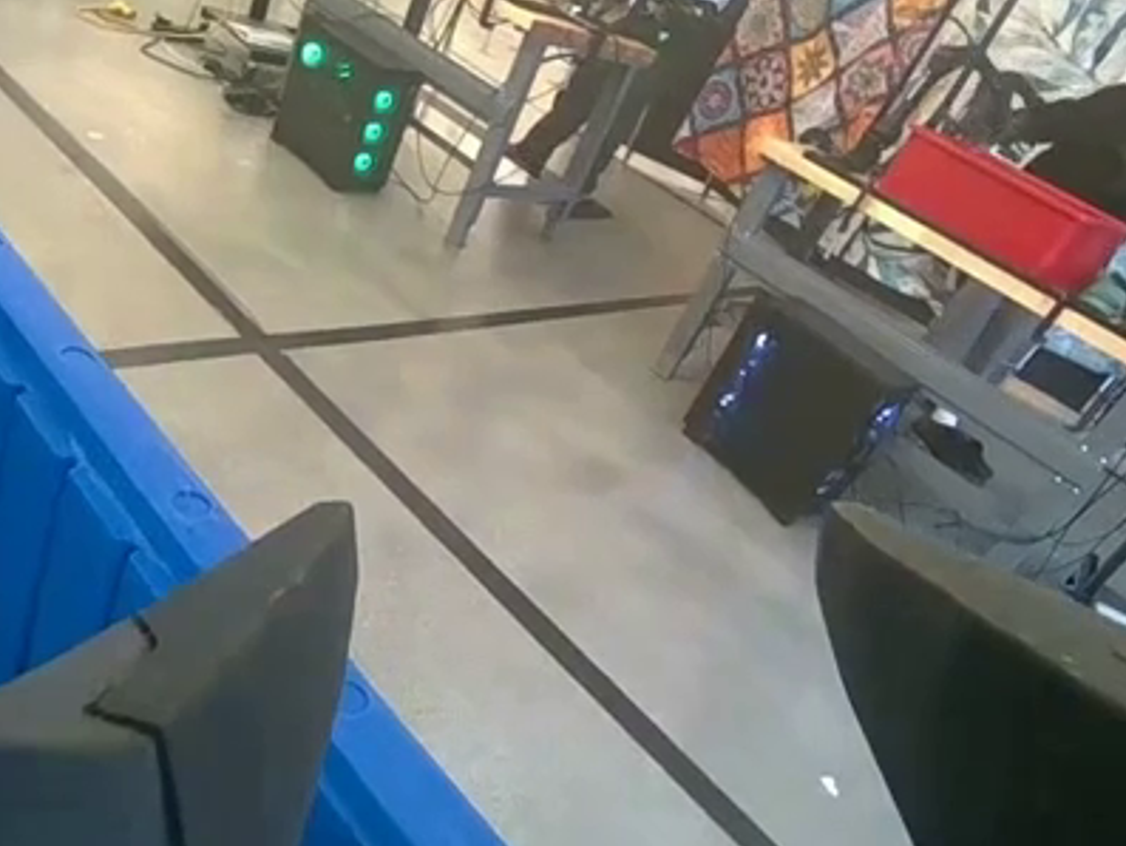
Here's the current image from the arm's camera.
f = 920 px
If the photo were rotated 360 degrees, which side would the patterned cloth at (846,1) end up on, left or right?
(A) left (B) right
(B) right
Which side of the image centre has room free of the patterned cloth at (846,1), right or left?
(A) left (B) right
(A) left
